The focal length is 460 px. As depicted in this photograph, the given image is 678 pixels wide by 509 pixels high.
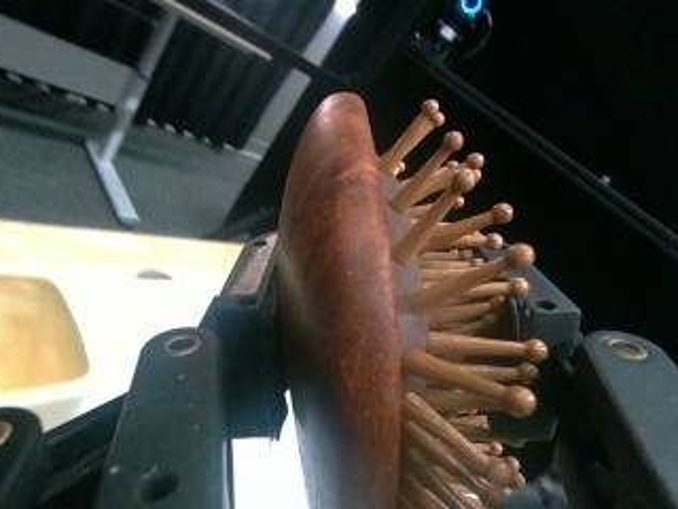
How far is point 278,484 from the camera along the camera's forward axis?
36.3 centimetres

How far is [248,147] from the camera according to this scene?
8.589 ft

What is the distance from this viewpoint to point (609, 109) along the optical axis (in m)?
1.079

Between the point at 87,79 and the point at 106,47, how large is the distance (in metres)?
0.242

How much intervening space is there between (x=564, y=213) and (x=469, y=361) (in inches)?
45.12

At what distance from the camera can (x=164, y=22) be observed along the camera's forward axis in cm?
144.6

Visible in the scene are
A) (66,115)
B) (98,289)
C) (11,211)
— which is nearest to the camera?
(98,289)

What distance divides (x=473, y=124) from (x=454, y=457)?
1.290 meters

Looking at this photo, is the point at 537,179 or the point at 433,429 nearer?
the point at 433,429

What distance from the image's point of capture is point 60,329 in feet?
0.726

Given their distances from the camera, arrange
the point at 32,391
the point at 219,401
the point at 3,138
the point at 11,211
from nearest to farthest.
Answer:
the point at 219,401, the point at 32,391, the point at 11,211, the point at 3,138

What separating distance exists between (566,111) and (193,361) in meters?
1.277

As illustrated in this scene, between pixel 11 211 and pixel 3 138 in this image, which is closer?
pixel 11 211

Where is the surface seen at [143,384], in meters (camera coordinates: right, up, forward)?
(-0.028, -0.019, 0.065)

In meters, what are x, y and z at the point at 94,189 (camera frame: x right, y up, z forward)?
(-0.850, 0.224, 1.579)

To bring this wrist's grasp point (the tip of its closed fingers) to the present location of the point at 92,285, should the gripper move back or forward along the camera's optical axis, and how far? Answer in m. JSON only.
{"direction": "forward", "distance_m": 0.308}

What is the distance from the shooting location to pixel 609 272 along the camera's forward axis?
3.410 feet

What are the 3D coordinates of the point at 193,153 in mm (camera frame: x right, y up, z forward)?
(-716, 497, 2259)

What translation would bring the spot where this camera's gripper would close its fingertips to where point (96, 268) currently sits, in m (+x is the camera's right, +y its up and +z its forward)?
(-0.248, -0.006, 0.336)

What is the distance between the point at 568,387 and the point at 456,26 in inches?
58.04

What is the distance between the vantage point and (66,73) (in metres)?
1.470

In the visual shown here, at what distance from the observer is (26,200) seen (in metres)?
1.352

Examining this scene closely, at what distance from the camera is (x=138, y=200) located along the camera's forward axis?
1.675 metres

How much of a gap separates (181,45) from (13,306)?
2067 mm

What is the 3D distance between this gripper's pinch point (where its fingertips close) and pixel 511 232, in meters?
1.142

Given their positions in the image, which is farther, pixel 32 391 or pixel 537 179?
pixel 537 179

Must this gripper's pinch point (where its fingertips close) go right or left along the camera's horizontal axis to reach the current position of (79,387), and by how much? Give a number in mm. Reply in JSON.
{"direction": "left", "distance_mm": 124}
